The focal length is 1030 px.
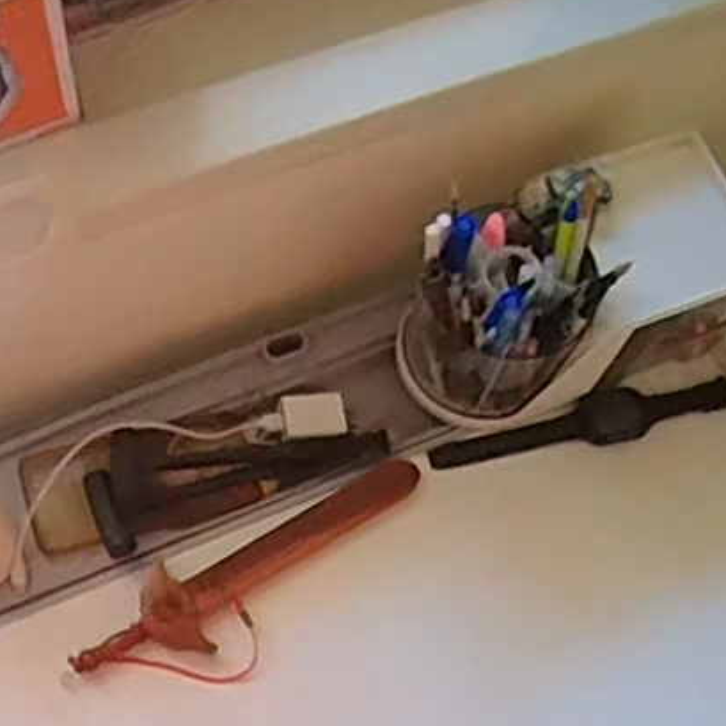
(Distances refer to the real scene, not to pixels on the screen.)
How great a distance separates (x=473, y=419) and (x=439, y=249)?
14.7 centimetres

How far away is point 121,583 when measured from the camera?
68.4cm

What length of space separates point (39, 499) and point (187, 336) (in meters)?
0.167

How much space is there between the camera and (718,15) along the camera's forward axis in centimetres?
86.9

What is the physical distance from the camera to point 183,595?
684mm

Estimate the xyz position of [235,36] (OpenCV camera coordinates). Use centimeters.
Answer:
(-9.0, -21.8, 74.0)

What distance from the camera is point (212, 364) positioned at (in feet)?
2.580

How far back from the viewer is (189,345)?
0.780 meters

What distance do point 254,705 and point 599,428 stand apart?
1.076ft

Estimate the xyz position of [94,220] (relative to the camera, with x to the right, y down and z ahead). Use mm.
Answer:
(-191, -98, 736)

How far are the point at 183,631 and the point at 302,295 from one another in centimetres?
26.6

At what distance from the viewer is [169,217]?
0.756 m

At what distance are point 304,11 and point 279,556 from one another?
0.382m

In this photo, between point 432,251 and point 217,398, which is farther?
point 217,398

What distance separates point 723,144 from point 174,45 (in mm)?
451

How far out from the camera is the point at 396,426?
0.803 meters

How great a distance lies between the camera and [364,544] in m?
0.735

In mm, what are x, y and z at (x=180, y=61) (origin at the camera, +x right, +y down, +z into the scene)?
(-124, -196, 714)

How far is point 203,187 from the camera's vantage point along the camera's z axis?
75.6 centimetres
